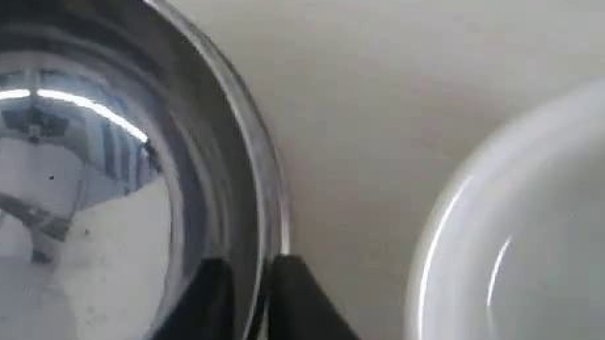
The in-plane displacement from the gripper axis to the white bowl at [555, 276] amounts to 92 mm to the right and 37 mm down.
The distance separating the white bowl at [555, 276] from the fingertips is 119 mm.
